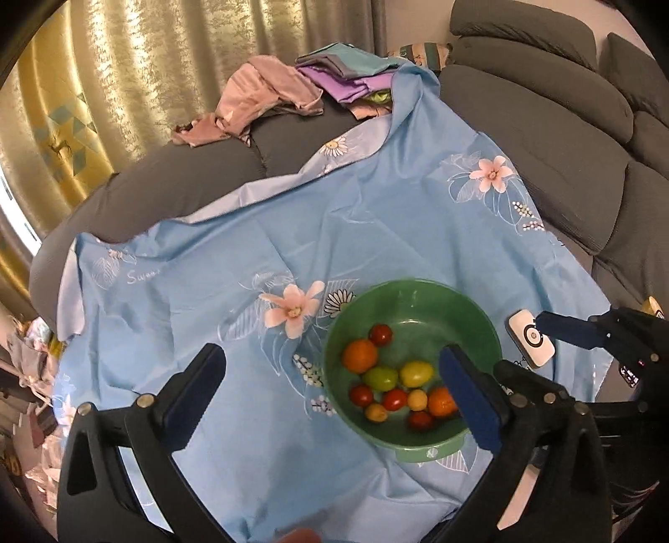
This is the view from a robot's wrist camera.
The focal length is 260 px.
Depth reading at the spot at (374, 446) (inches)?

9.2 inches, roughly.

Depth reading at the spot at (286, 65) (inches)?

16.5 inches, roughly.

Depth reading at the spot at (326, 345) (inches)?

10.7 inches, roughly.

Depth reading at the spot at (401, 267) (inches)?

16.7 inches, roughly.

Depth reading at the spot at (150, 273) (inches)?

18.8 inches, roughly.

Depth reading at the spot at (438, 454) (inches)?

7.3 inches, roughly.

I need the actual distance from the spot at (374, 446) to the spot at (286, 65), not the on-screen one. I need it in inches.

I get 27.2 inches.

